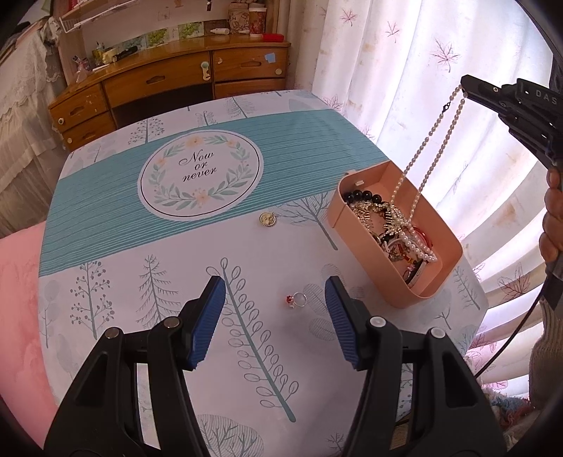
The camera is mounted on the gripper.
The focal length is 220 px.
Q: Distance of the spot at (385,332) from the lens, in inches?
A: Approximately 2.6 in
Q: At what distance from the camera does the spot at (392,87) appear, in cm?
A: Approximately 42.4 cm
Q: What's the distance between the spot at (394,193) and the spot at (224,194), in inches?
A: Approximately 9.6 in
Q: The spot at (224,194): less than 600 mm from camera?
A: Yes
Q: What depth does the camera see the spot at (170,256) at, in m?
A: Approximately 0.231 m
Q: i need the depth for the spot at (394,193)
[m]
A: Approximately 0.278 m
